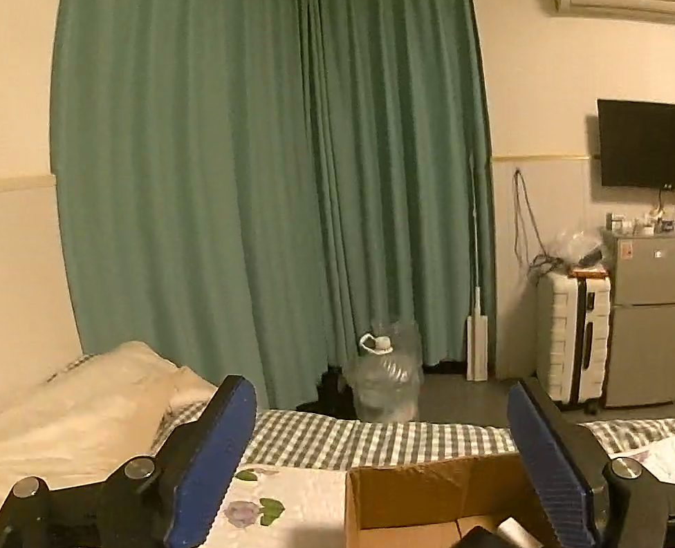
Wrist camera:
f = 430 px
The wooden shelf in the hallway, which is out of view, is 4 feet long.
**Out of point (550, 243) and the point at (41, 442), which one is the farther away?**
point (550, 243)

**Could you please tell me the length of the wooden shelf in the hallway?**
4 feet

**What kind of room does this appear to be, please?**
A bedroom

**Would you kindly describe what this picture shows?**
A gripper's two blue-padded fingers are over a bed with an open cardboard box, in a room with green curtains, a white suitcase, a small fridge and a wall-mounted screen.

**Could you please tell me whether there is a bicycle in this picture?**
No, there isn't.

